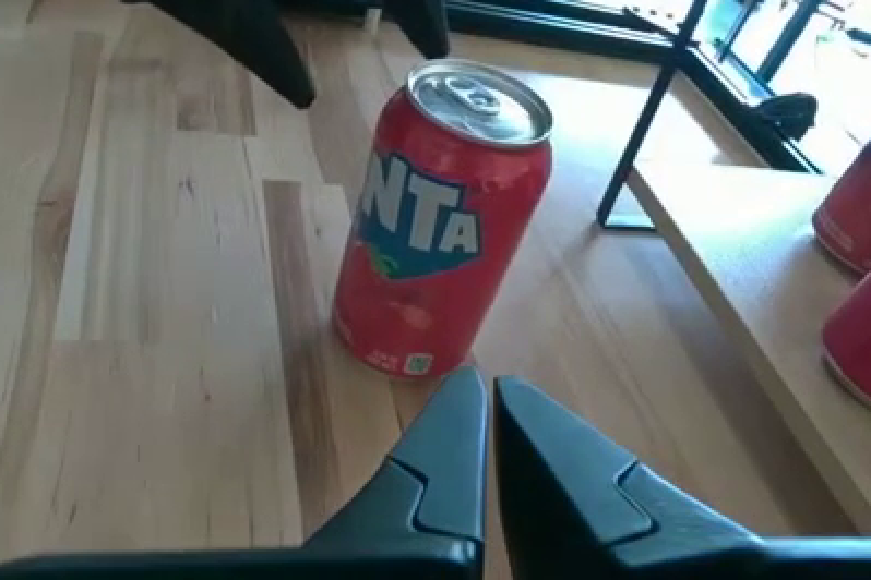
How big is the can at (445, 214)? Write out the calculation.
Physical size ≈ 13.2 cm
Edges: (403, 376), (485, 66)
Size in the image = √((485 − 403)² + (376 − 66)²) = 321 px
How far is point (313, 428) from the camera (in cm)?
27.8
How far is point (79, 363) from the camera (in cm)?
27.0
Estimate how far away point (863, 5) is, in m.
3.99
